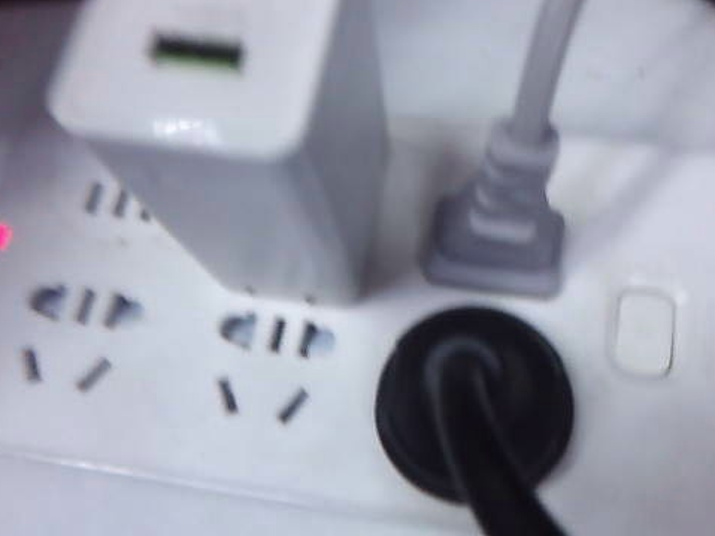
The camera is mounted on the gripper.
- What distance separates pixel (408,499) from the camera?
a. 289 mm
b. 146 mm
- b.
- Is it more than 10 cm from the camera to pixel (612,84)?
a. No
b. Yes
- b.
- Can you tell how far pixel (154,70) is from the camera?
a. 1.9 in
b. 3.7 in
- b.
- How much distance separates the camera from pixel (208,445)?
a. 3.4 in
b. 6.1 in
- b.
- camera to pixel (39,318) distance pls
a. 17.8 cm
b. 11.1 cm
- a.
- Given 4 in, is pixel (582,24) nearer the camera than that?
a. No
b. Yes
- a.
